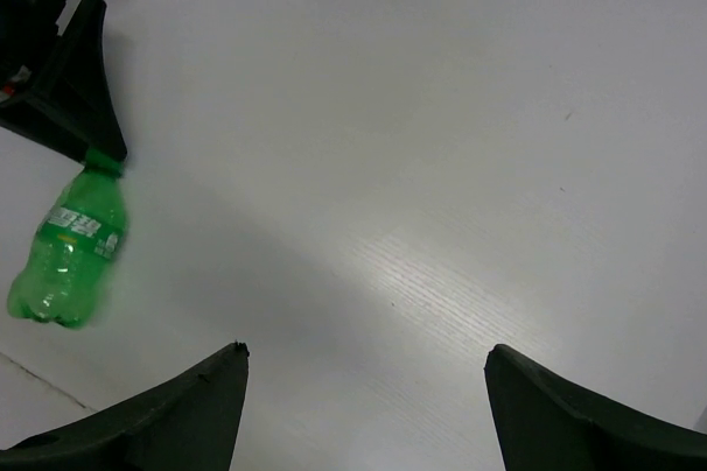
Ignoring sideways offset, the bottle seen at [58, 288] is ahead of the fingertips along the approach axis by 16 cm.
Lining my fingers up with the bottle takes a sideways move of 25 cm left.
